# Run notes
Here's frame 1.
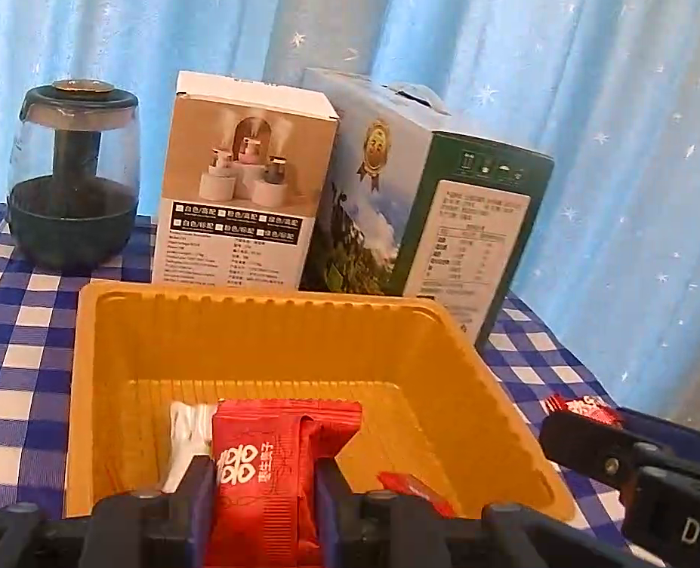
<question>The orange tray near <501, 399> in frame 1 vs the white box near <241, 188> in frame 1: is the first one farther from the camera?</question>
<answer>No</answer>
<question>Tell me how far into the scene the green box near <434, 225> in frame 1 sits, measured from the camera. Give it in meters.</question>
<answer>0.429 meters</answer>
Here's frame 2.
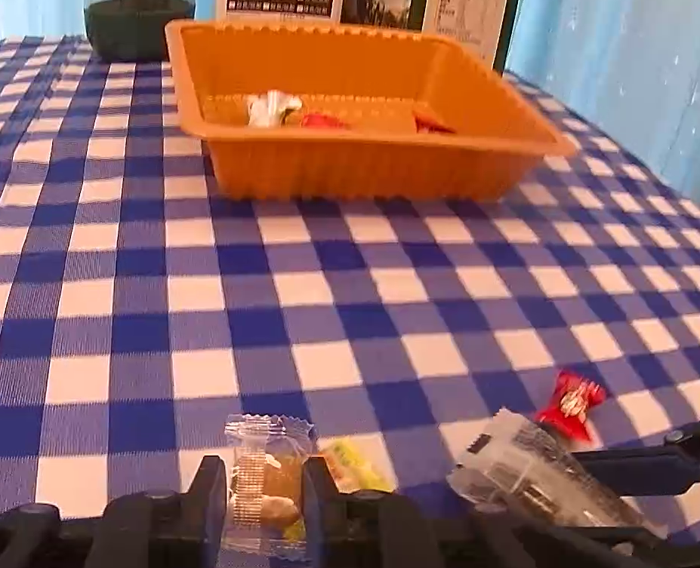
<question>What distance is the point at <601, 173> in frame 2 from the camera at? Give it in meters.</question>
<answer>0.518 meters</answer>
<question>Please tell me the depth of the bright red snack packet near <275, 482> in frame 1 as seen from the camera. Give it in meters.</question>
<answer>0.134 meters</answer>
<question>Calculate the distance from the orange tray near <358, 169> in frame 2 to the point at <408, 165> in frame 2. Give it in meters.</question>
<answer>0.034 meters</answer>
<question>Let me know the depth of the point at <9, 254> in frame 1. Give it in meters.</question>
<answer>0.470 meters</answer>
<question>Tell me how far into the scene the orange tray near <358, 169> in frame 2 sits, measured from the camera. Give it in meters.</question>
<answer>0.359 meters</answer>
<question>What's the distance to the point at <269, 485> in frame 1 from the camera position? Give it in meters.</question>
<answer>0.134 meters</answer>
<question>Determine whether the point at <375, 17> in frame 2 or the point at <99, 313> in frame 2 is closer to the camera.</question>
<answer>The point at <99, 313> in frame 2</answer>
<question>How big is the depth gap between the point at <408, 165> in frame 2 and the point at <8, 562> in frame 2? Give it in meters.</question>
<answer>0.304 meters</answer>
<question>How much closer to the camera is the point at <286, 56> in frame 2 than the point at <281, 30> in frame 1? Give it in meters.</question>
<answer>0.139 meters</answer>
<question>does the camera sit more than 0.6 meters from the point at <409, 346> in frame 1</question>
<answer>No</answer>
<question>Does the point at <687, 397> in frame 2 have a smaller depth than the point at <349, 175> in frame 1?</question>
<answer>Yes</answer>
